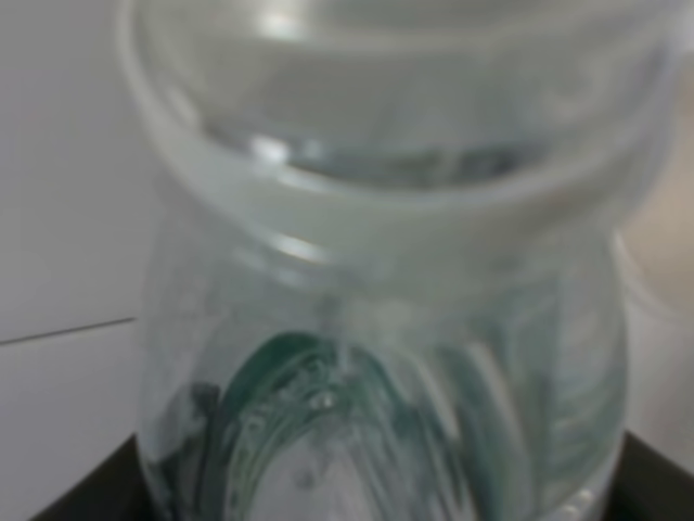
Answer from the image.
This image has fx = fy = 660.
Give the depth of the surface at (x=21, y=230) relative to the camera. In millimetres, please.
290 mm.
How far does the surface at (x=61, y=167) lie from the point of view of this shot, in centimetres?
27.9 cm.
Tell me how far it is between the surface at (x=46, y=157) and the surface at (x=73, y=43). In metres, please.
0.048 m.
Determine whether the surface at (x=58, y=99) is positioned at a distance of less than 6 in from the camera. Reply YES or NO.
NO.
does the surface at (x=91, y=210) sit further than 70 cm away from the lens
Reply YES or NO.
NO.
